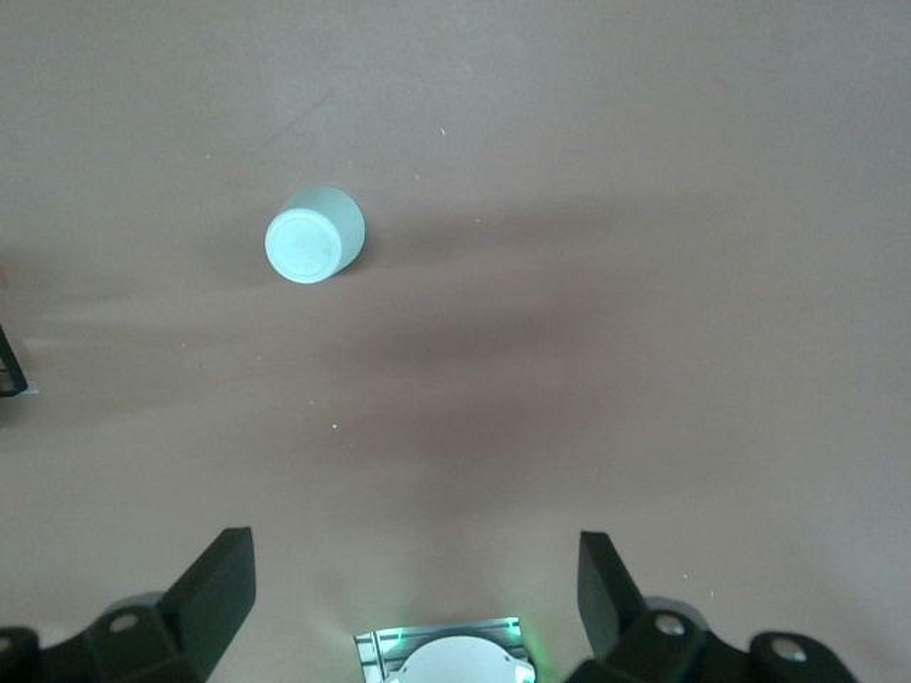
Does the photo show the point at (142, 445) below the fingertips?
no

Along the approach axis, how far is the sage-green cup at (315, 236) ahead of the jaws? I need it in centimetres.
25.4 cm

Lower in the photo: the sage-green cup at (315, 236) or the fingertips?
the fingertips

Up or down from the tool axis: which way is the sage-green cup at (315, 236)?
up

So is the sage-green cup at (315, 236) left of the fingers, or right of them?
left

